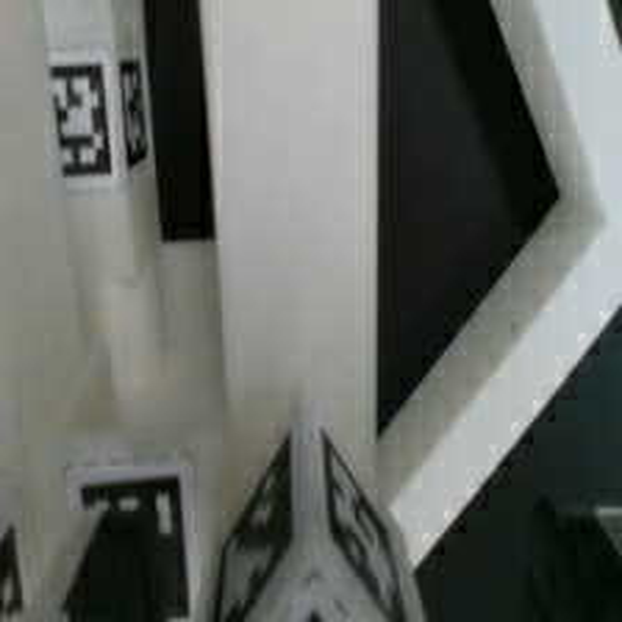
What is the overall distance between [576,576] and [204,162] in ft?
0.477

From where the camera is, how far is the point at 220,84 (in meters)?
0.079

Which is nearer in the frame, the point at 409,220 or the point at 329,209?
the point at 329,209

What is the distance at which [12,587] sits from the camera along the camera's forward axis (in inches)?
3.33

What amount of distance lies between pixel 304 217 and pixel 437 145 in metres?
0.112

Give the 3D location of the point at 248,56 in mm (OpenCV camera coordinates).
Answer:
(-12, -25, 79)

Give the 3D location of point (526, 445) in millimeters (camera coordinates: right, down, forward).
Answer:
(97, 36, 204)

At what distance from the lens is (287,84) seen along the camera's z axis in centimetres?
8.0

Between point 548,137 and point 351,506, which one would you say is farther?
point 548,137

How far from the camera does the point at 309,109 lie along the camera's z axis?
0.265ft

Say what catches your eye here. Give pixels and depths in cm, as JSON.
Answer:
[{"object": "tagged slab", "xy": [98, 126], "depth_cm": 14.6}]

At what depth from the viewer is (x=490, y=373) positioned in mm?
166

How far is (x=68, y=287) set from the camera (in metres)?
0.110

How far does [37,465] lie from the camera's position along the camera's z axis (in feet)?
0.292

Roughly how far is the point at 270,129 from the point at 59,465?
5.8cm

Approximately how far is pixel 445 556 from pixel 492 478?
3.1 cm

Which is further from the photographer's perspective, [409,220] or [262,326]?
[409,220]

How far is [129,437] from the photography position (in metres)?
0.093
